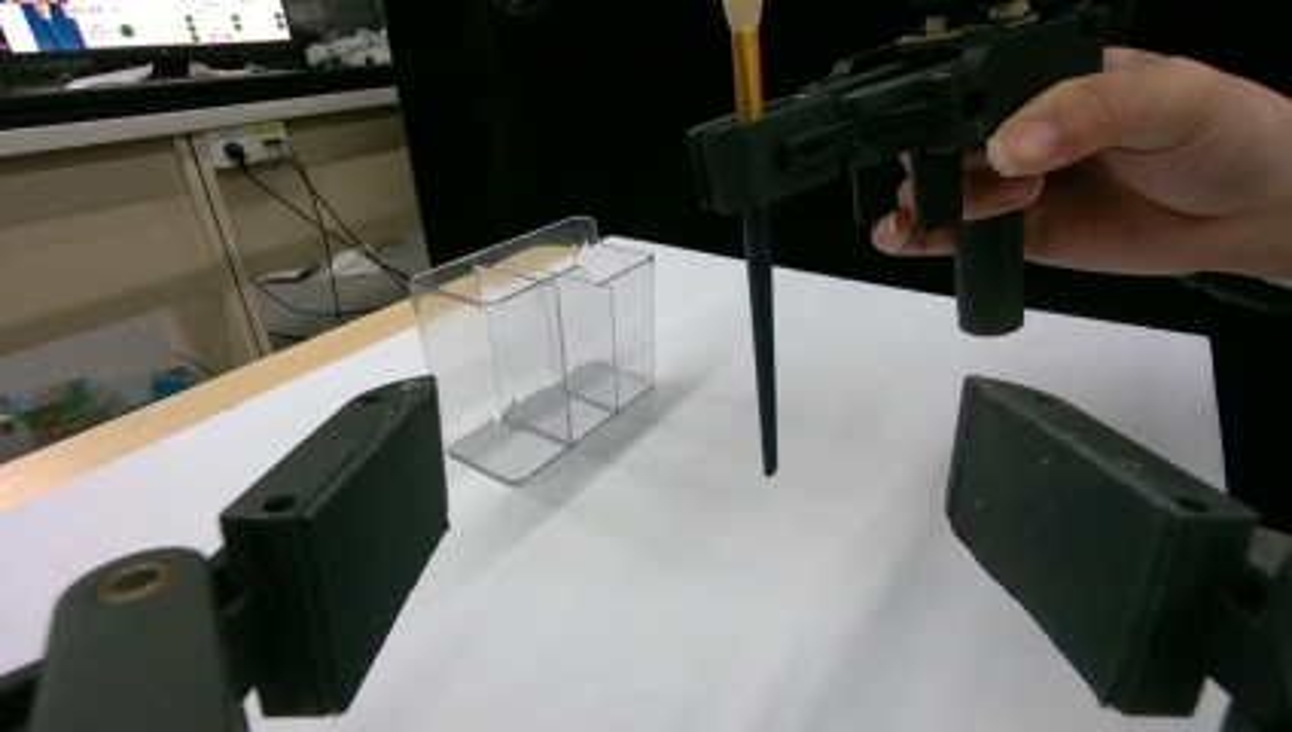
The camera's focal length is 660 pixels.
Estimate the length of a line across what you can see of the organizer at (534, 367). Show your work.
Real size: about 12.0 cm
Edge pixels: (521, 237), (574, 443)
Size in pixels = sqrt((574 - 521)^2 + (443 - 237)^2) = 213 px
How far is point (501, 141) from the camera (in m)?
1.370
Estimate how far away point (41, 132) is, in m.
1.172
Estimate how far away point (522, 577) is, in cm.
28.7
